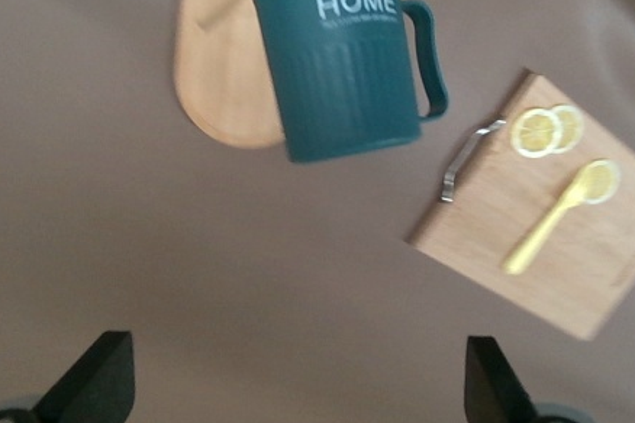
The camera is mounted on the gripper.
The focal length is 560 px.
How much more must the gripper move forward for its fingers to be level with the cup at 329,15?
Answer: Looks like 12.4 centimeters.
